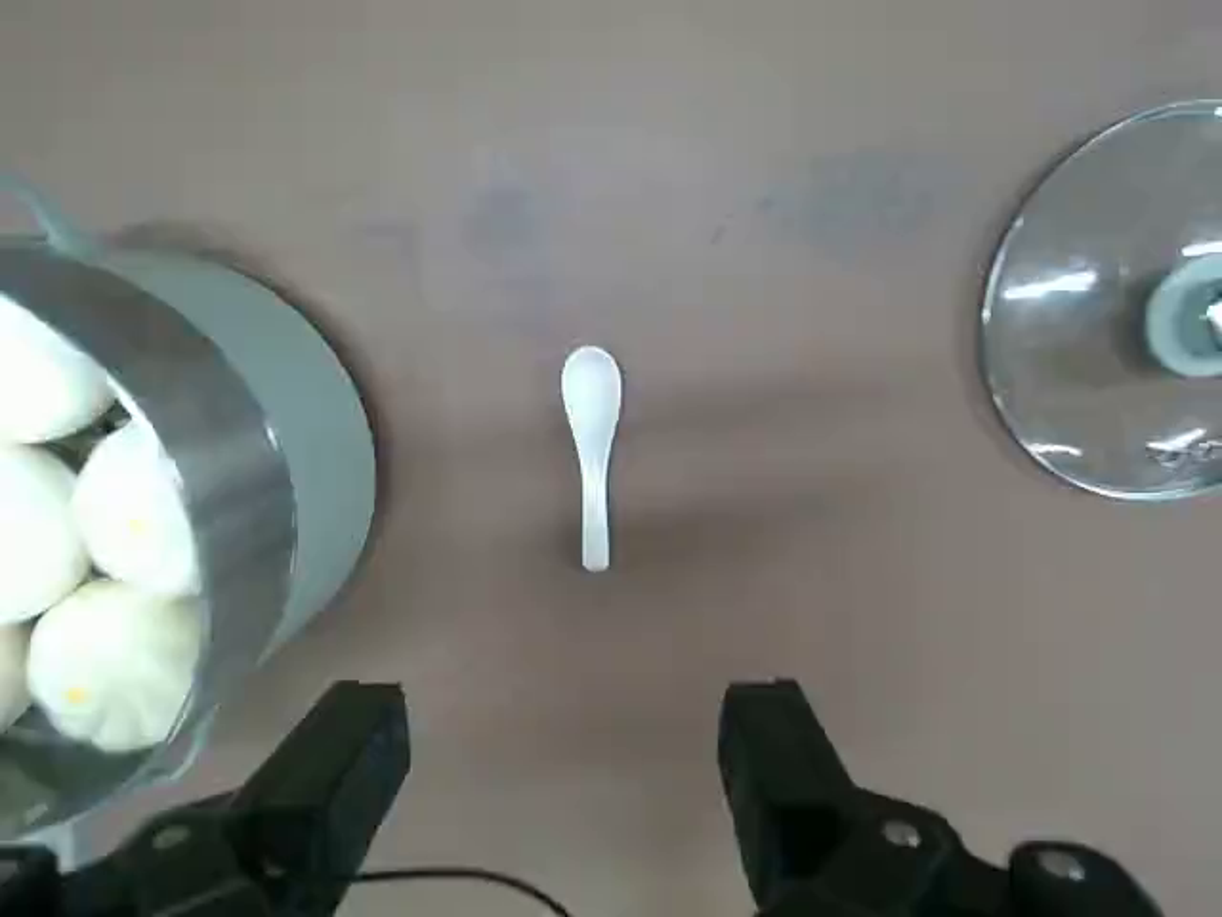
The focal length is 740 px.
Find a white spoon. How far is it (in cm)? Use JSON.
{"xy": [594, 459], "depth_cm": 46.4}
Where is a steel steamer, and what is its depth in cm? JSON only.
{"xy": [289, 459], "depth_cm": 33.9}
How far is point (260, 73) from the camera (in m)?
0.424
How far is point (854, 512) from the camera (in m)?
0.482
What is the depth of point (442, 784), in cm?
52.3
